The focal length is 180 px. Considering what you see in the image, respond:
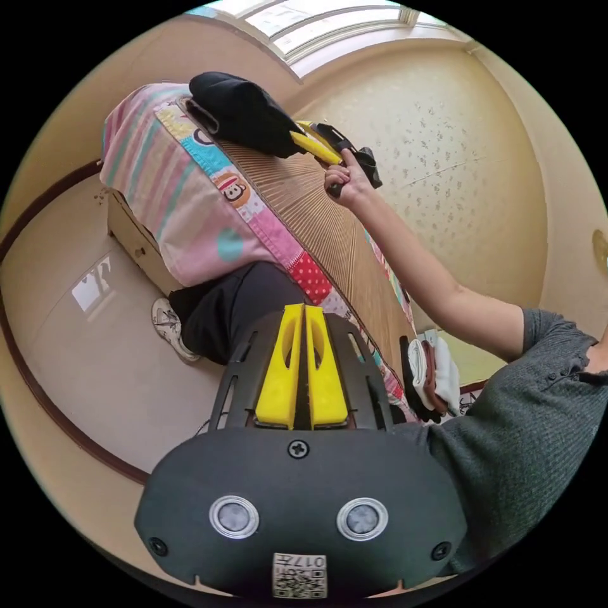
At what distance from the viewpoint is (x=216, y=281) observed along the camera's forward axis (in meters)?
0.403

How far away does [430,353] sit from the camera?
90.3 cm

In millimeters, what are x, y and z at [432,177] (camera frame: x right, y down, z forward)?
(1225, -1303, 1179)

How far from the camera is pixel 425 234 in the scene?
5.238ft

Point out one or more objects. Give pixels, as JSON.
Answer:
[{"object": "black long pants", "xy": [244, 114]}, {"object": "woven mat", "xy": [316, 209]}, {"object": "floor", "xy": [88, 288]}]

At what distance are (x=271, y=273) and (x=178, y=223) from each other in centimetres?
26.3

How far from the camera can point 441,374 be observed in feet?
2.615

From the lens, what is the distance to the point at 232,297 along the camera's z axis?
0.341 m

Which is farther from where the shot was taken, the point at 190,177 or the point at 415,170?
the point at 415,170

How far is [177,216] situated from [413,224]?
2.045 metres

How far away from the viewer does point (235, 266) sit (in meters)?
0.369

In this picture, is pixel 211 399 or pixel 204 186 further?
pixel 211 399

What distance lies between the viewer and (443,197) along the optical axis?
1.271m

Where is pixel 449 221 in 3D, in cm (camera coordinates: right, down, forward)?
(152.7, -95.0, 140.4)

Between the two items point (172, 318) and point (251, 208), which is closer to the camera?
point (251, 208)

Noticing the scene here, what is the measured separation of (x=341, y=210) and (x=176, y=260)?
78.8 cm

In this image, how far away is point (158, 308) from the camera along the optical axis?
2.011 feet

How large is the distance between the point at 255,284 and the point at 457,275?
2453 millimetres
